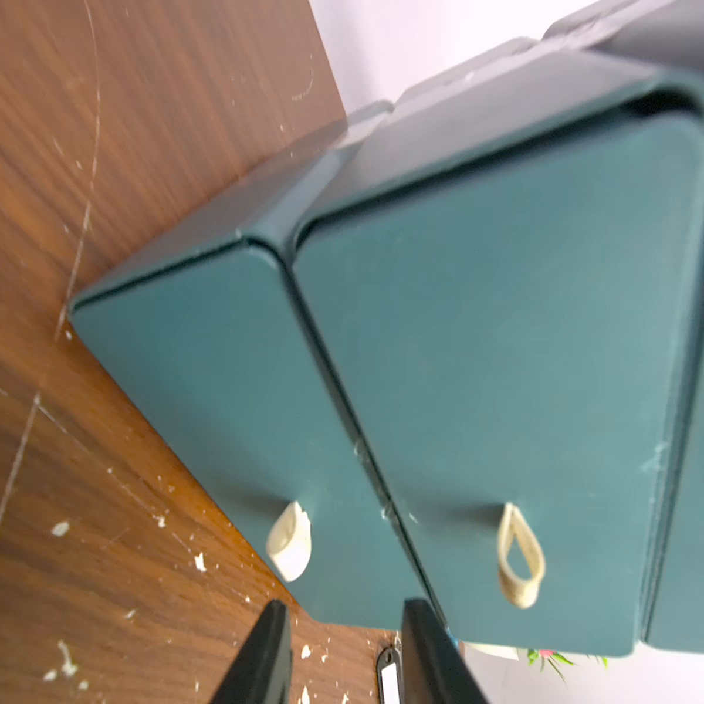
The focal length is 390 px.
Query: fingertips to the drawer near <497, 289> under 1 in? (Y/N)
Result: N.
